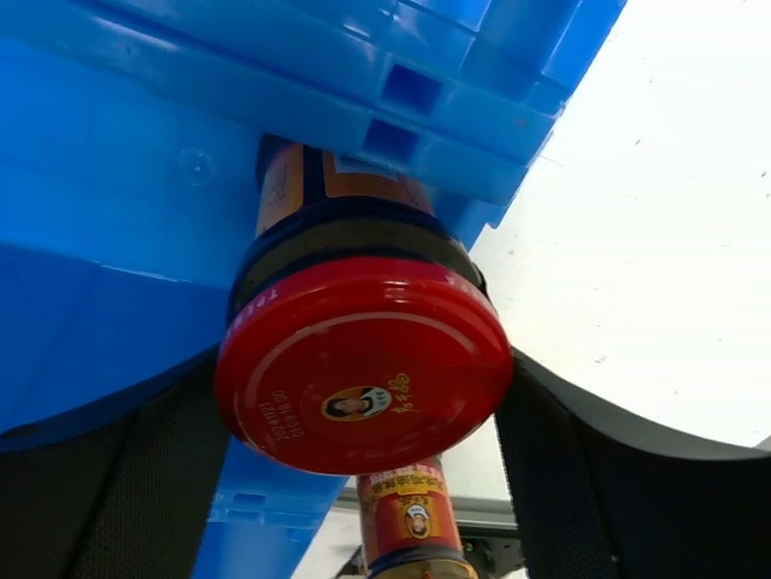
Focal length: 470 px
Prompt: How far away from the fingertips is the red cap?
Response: 5.1 cm.

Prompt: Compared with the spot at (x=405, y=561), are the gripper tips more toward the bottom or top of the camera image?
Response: Top.

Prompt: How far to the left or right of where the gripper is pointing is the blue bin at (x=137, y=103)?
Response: 9.2 cm left.

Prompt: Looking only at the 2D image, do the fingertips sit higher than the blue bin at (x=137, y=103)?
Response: No.

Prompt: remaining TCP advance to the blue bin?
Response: 9.3 cm.

